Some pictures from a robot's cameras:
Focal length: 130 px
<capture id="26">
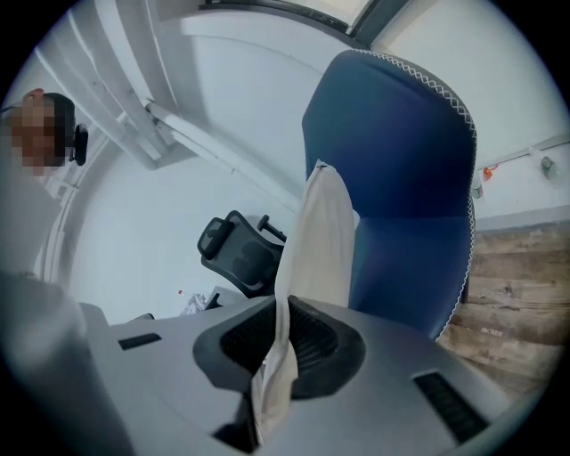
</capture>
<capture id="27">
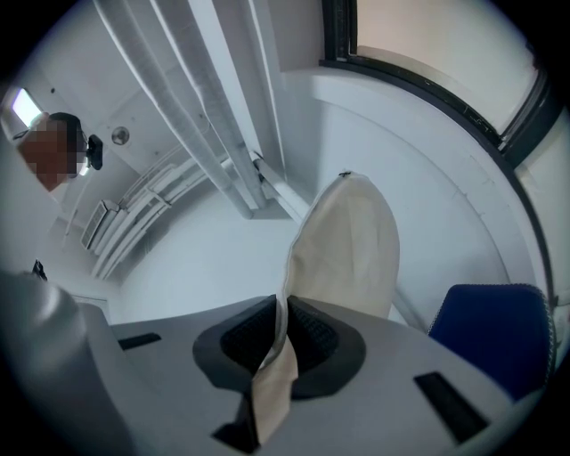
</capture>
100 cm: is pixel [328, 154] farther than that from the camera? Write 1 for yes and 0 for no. 0
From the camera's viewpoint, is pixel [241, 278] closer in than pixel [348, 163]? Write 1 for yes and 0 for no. 0
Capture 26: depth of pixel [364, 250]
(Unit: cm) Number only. 37.2
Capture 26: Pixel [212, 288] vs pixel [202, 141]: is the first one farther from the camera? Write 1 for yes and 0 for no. 1
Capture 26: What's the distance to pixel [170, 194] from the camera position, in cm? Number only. 95.3
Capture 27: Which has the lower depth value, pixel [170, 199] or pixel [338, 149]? pixel [338, 149]
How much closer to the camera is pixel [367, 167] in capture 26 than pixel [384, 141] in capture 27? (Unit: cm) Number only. 5.1
